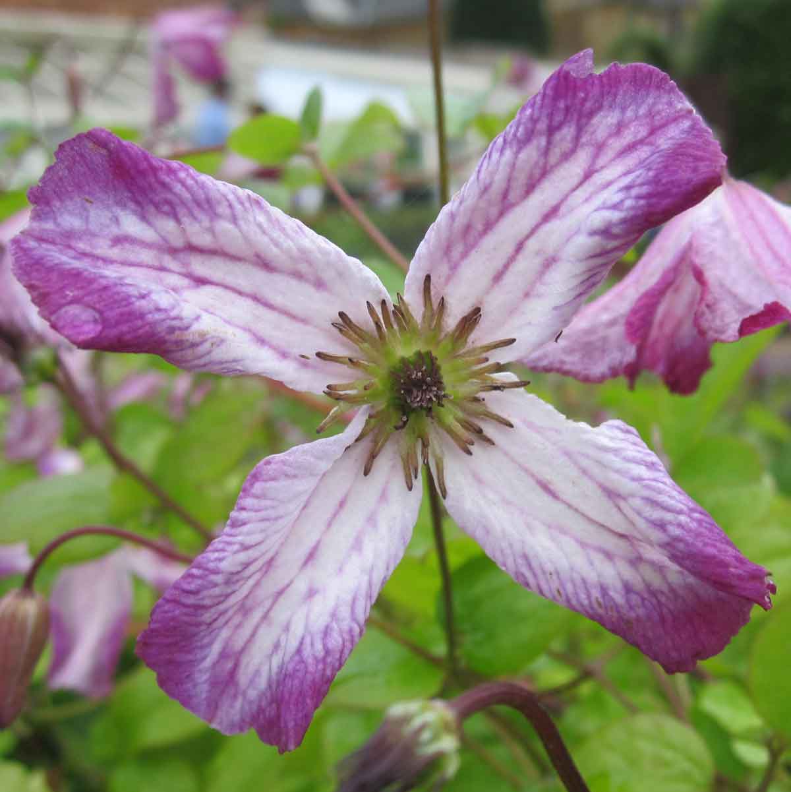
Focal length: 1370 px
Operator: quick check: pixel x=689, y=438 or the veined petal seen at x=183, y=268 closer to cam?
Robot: veined petal seen at x=183, y=268
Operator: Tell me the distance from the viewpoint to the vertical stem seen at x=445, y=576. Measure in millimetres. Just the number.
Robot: 115
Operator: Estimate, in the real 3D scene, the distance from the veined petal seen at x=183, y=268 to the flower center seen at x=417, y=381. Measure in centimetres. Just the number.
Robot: 2.2
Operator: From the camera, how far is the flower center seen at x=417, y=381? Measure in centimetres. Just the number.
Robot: 11.1
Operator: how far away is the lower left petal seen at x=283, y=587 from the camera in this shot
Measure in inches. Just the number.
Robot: 4.0
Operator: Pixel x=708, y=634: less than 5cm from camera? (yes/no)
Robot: no
